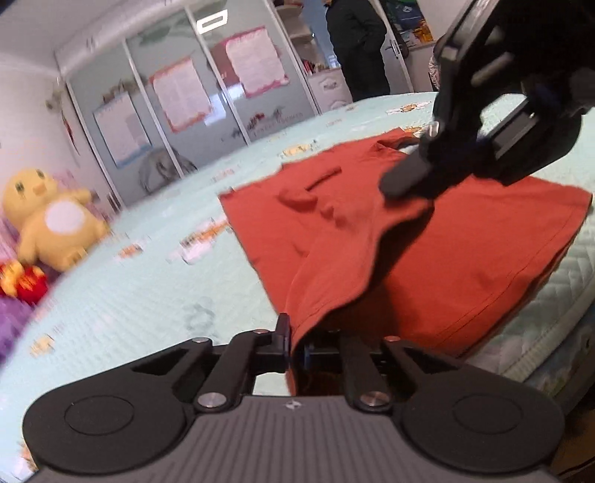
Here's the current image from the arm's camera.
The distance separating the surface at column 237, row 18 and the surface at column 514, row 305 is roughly 108.0 inches.
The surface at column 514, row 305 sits 5.4 inches from the camera.
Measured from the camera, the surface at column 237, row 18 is 69.3 inches away.
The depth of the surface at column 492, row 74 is 2.6 inches.
